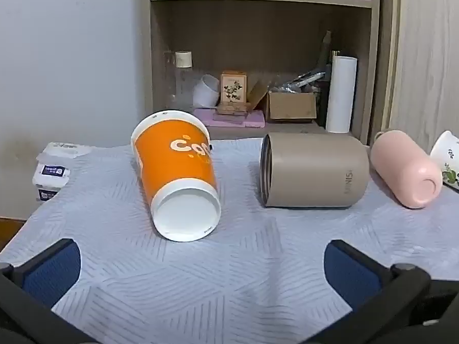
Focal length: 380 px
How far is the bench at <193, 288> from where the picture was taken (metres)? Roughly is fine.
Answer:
0.27
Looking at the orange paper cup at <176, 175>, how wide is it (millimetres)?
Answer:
68
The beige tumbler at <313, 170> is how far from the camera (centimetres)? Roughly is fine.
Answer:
35
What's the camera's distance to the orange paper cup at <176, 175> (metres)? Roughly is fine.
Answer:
0.32
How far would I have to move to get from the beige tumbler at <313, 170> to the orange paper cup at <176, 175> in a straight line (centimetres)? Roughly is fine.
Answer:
13
